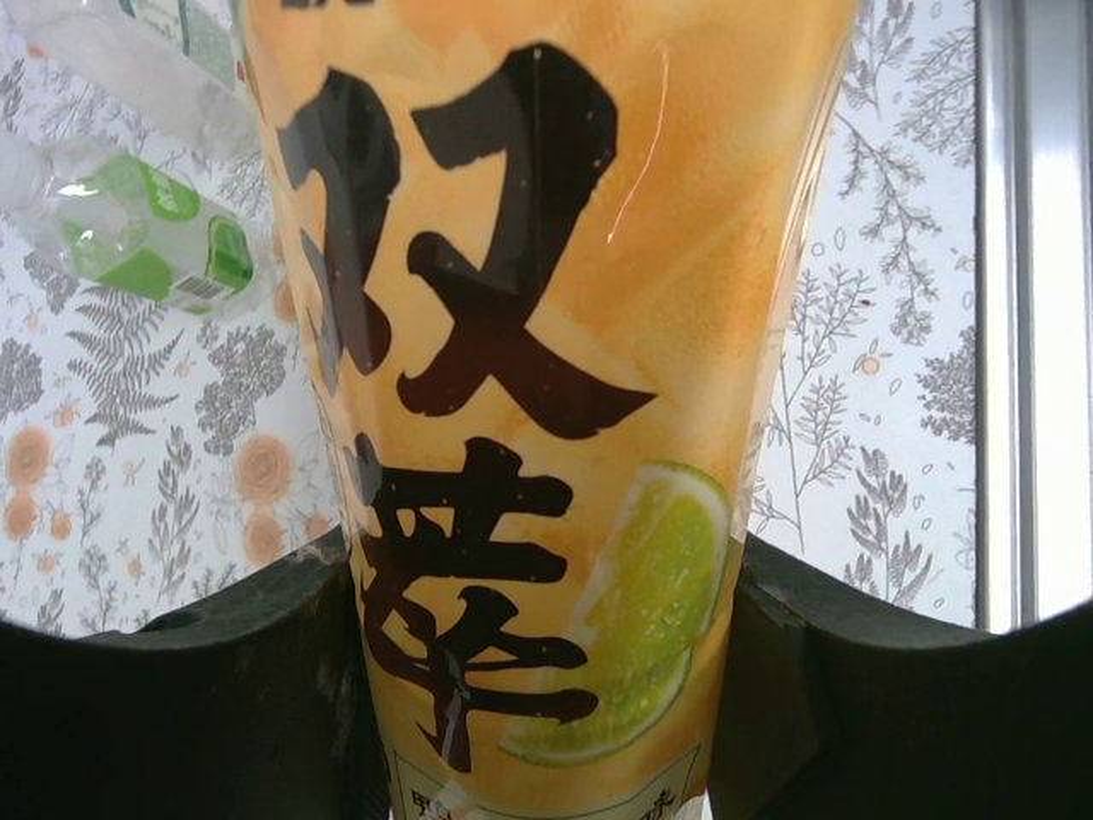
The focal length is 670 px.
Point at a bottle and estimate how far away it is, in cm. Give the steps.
Location: (123, 226)
Edges: (96, 282), (158, 172)
Apparent size = √((158 - 96)² + (282 - 172)²) = 126 px
Actual size ≈ 6.5 cm
Distance from the camera = focal length · actual size / apparent size = 670 · 6.5 / 126 = 34.6 cm
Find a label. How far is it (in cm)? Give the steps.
Location: (188, 260)
Edges: (138, 294), (186, 186)
Apparent size = √((186 - 138)² + (294 - 186)²) = 118 px
Actual size ≈ 6.4 cm
Distance from the camera = focal length · actual size / apparent size = 670 · 6.4 / 118 = 36.3 cm
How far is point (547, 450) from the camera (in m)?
0.072
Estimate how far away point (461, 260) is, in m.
0.064
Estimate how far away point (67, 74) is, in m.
0.494
